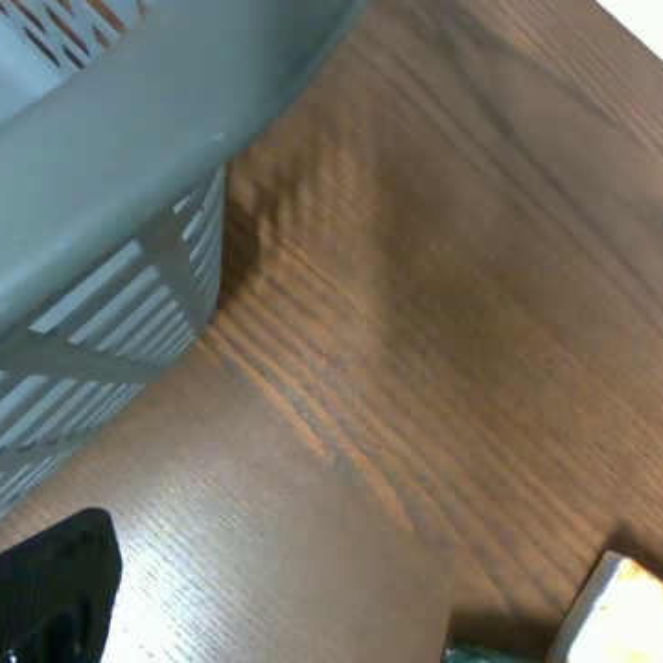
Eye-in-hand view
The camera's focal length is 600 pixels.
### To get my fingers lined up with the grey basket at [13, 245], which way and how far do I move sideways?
50 mm left

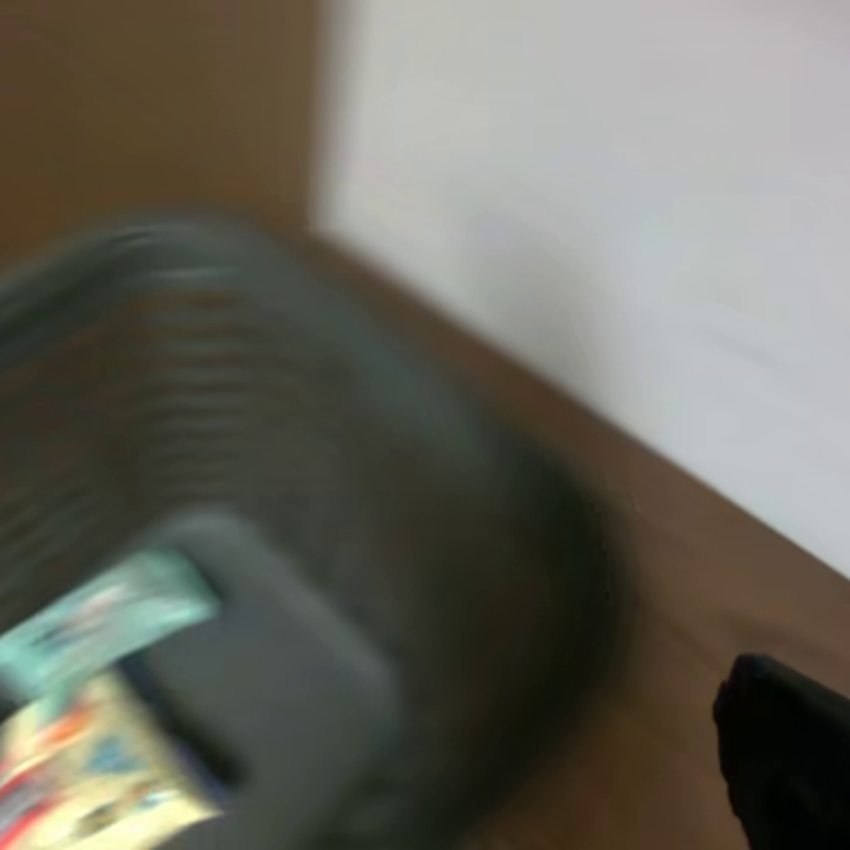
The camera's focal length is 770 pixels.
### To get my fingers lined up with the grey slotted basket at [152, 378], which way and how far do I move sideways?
113 mm left

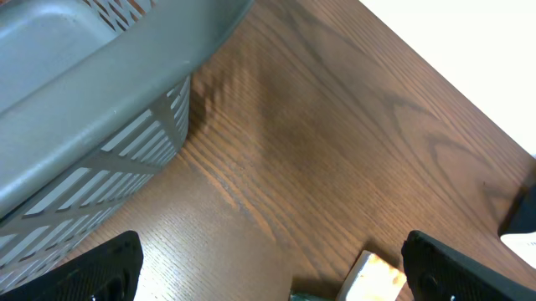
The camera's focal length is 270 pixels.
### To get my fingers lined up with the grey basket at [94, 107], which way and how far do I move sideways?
50 mm left

